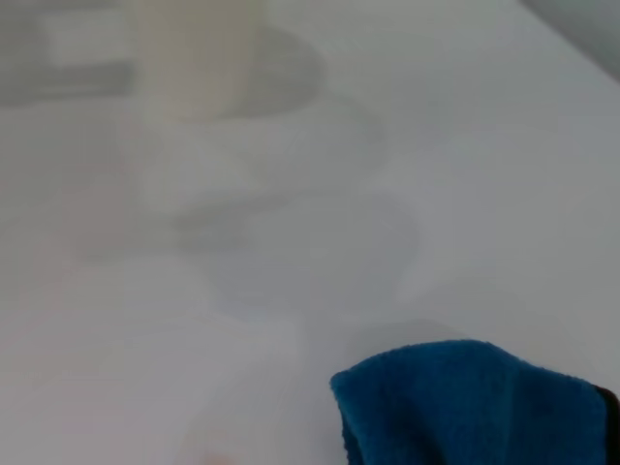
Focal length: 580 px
- Check which of the surface at column 548, row 78 and the surface at column 201, row 101 is farther from the camera. Format: JSON
- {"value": "surface at column 548, row 78"}
- whether the surface at column 332, row 158 is farther from the viewer than the surface at column 152, row 316
Format: JSON
- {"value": true}
- What's the range from the camera to the surface at column 387, row 321 in m? Format: JSON
- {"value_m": 0.277}
- How far does the camera sit from the surface at column 36, row 128 in m? Format: JSON
- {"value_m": 0.317}
- I need to know: is the surface at column 156, row 135 over 0.21m from the camera? Format: JSON
- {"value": true}
- How far is the surface at column 156, row 135 away from the surface at column 201, row 101 in m? Format: JSON
- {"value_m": 0.031}
- I'm wondering how far the surface at column 36, row 128 is from the surface at column 387, row 321. Use m. Format: JSON
- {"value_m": 0.212}
